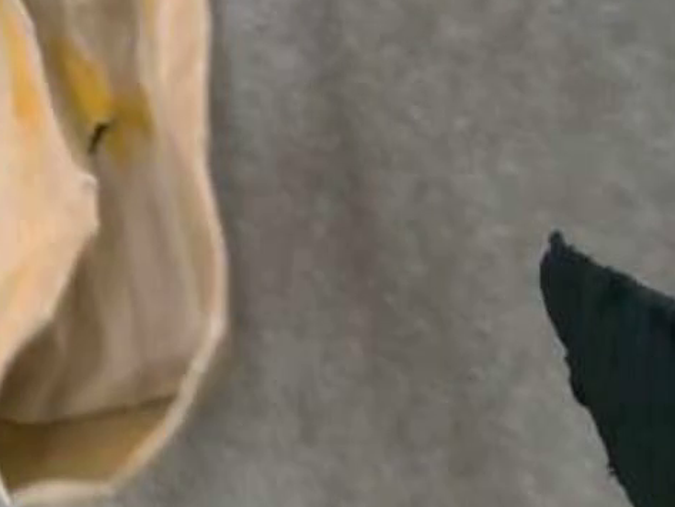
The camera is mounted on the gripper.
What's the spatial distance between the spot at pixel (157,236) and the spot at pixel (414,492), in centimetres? 11.0 centimetres
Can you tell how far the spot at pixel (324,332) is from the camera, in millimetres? 240 millimetres
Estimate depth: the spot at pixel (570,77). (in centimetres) 25.9 centimetres
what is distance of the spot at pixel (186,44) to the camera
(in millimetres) 193 millimetres
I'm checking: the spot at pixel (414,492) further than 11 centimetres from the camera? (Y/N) Y
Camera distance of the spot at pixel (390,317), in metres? 0.241 metres
